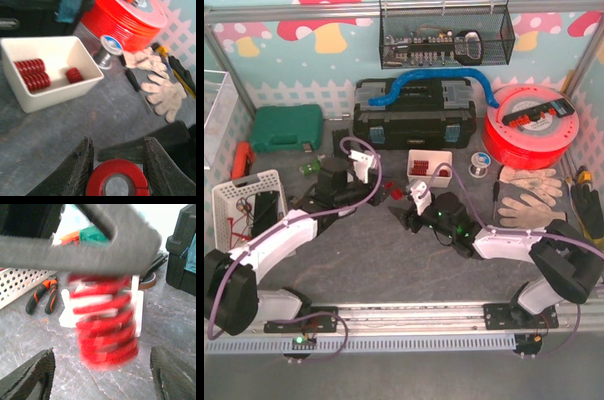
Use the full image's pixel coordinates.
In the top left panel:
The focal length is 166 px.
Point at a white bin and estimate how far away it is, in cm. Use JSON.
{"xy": [46, 101], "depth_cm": 27.4}
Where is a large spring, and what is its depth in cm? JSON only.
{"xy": [117, 179], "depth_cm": 7.7}
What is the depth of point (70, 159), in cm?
7.1
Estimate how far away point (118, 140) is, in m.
0.353
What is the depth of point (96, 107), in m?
0.370
